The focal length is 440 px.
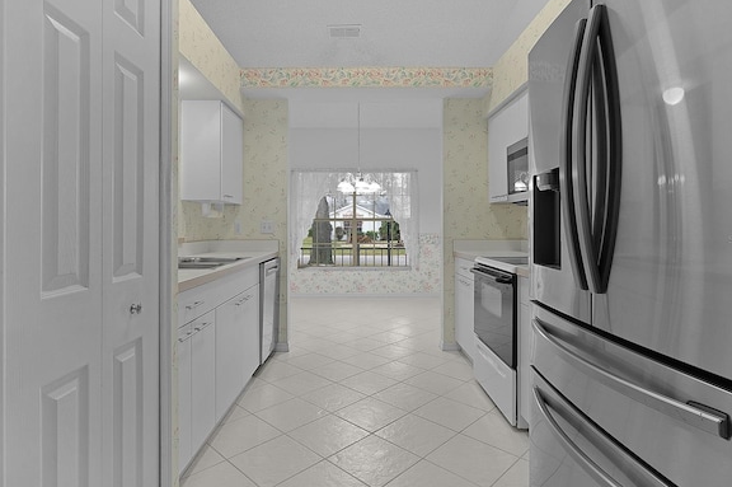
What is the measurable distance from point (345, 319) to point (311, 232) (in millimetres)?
2357

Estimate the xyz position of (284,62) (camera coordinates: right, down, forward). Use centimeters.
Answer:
(-69, -152, 368)

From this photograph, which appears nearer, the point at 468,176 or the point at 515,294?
the point at 515,294

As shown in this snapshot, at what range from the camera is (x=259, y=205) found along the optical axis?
13.2 feet

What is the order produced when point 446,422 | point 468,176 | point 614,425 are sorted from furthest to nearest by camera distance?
point 468,176 > point 446,422 > point 614,425

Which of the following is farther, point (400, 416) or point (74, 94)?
point (400, 416)

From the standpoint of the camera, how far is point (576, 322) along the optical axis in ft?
3.57

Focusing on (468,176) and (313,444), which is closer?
(313,444)

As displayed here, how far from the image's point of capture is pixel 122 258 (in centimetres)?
119

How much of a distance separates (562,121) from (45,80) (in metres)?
1.11

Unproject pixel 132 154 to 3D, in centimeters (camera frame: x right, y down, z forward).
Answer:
(-65, -25, 123)

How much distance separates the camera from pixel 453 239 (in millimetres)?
4095

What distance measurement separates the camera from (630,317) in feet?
2.80

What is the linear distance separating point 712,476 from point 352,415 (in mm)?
2138

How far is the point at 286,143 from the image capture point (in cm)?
400

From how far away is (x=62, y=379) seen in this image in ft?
3.08

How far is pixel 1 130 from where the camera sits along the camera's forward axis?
765 millimetres

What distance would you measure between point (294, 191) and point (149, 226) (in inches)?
227

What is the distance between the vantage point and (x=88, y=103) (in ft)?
3.35

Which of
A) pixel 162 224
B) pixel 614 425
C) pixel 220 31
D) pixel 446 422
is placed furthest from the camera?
pixel 220 31

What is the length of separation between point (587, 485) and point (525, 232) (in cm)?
326

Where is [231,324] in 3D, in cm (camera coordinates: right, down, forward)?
(-79, 48, 258)

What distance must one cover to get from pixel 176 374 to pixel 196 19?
7.06 feet
